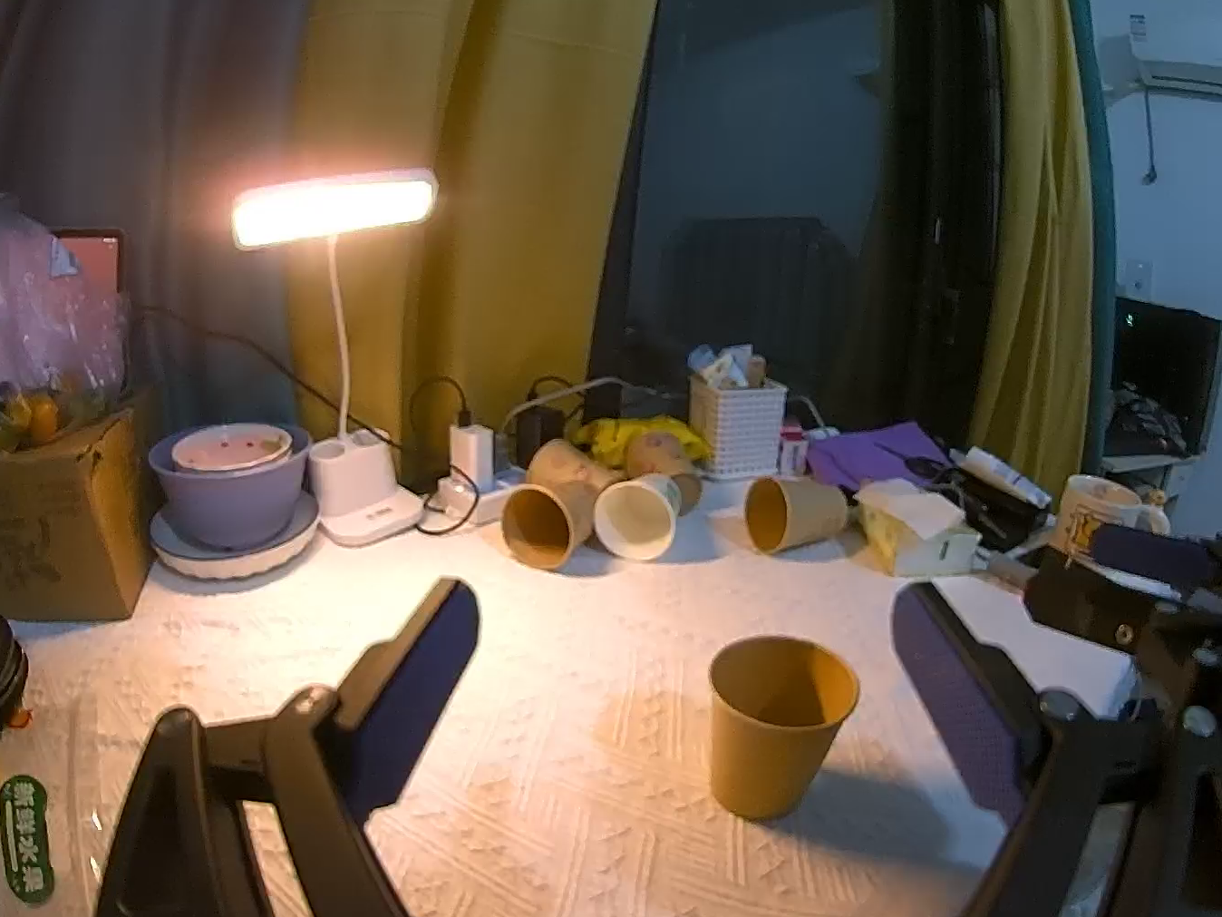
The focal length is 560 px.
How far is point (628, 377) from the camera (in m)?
0.757
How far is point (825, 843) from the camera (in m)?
0.214
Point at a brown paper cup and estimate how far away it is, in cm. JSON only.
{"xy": [783, 697], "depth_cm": 26.7}
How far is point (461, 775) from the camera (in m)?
0.235
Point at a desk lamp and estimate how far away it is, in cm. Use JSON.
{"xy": [365, 503], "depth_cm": 48.0}
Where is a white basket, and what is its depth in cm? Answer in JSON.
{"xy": [738, 422], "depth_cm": 67.9}
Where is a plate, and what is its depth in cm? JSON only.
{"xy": [224, 570], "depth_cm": 32.1}
